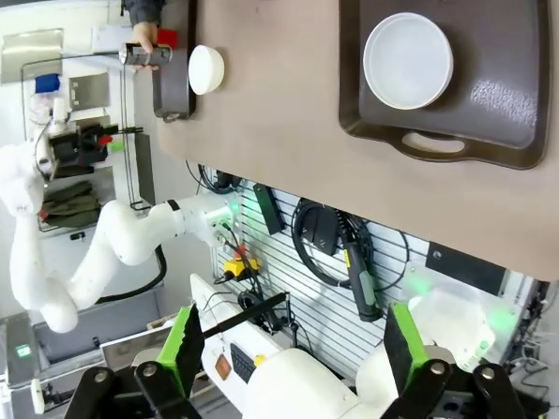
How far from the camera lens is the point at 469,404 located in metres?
0.082

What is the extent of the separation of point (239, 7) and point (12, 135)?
410.2cm

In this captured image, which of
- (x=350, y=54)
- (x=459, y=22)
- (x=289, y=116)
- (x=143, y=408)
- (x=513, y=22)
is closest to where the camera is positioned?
(x=143, y=408)

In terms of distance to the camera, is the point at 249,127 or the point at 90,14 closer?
the point at 249,127

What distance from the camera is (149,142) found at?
12.495ft

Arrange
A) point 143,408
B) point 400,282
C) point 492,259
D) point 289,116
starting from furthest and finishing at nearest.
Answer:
1. point 400,282
2. point 289,116
3. point 492,259
4. point 143,408

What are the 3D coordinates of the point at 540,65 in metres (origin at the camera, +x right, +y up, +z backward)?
(0.274, 0.155, -0.259)

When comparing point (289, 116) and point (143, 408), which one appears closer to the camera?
point (143, 408)

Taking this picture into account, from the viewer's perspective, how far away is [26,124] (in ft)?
10.665

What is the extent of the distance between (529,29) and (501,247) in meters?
0.258

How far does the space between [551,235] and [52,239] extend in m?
4.688

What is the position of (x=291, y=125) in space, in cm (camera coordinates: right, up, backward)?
(2.0, 15.0, -59.1)

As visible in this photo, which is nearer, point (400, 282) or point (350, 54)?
point (350, 54)

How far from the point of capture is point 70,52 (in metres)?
3.295

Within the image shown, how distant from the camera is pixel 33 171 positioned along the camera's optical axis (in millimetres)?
604

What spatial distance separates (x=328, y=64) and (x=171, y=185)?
3.291 meters

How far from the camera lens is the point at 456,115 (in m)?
0.358

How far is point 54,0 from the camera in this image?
2891mm

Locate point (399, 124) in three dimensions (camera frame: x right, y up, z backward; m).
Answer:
(0.158, 0.114, -0.424)

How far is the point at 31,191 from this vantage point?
624 mm

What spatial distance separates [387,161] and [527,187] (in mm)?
198

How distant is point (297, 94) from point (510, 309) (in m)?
0.520

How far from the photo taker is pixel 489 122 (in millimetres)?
328
